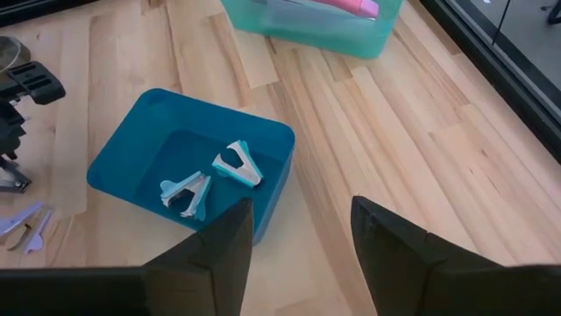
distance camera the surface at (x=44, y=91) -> ~29.3 centimetres
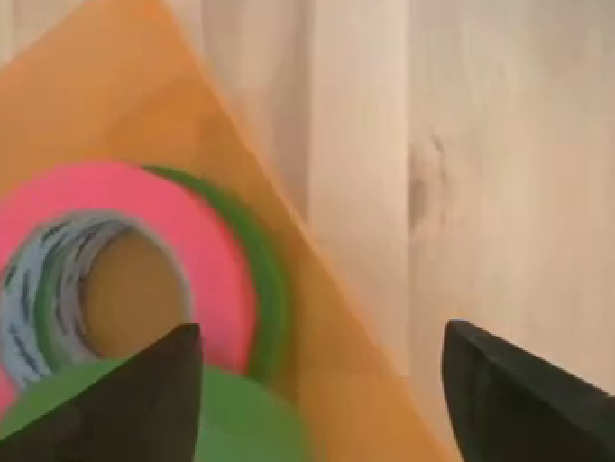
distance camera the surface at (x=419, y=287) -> ~24.4 centimetres
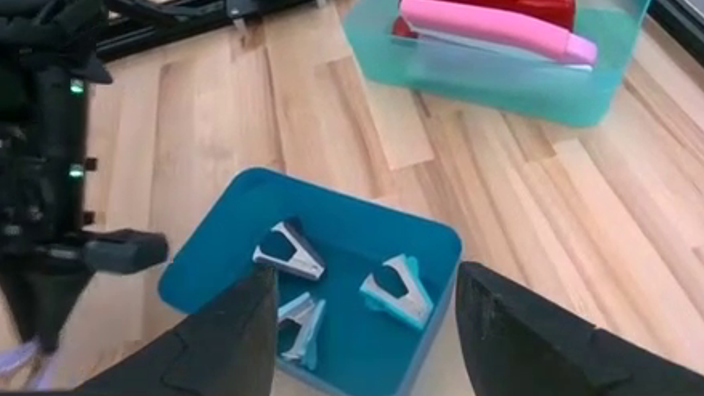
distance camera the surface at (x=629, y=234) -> ~39.1 centimetres
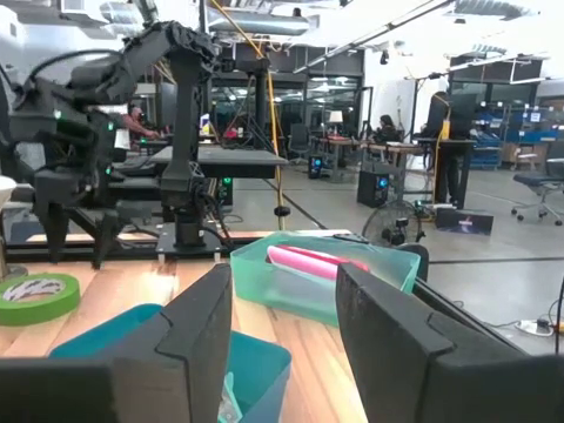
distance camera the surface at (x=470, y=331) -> ~6.8 centimetres
